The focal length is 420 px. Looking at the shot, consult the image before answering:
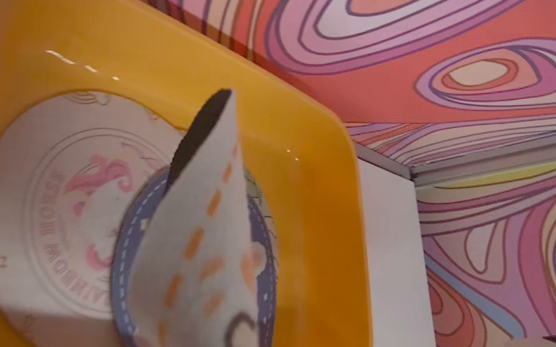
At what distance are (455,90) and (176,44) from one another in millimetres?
368

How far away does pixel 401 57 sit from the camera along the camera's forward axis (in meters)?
0.455

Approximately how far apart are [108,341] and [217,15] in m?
0.259

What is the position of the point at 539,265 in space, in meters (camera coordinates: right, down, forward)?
(0.376, 0.126, 0.672)

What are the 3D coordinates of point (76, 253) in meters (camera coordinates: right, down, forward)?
(-0.133, 0.049, 0.264)

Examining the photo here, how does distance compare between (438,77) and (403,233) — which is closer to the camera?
(438,77)

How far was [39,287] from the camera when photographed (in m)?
0.244

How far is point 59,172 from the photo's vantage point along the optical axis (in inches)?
10.51

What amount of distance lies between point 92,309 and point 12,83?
146 millimetres

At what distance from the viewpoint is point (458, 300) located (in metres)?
0.732

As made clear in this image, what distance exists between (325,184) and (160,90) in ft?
0.673

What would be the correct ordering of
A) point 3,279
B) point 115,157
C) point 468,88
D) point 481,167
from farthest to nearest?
point 481,167 > point 468,88 > point 115,157 > point 3,279

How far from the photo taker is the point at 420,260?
70.0cm

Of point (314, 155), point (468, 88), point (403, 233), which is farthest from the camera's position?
point (403, 233)

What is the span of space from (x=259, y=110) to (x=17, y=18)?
22.7 centimetres

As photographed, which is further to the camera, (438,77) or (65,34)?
(438,77)

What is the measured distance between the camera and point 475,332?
70.7 centimetres

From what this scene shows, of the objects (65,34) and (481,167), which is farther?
(481,167)

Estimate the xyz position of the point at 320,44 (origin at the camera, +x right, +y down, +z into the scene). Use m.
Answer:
(0.039, -0.120, 0.421)

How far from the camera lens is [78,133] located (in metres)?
0.283

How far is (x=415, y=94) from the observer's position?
1.758 ft

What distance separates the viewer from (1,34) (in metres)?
0.194

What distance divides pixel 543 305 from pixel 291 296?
0.432 meters
